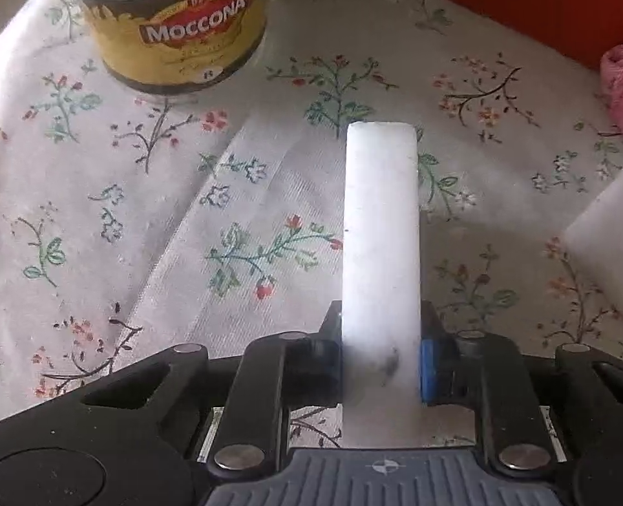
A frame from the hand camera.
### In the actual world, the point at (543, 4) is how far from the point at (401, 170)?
15.6 centimetres

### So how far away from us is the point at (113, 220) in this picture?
19.0 centimetres

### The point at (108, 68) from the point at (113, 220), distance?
6.6 centimetres

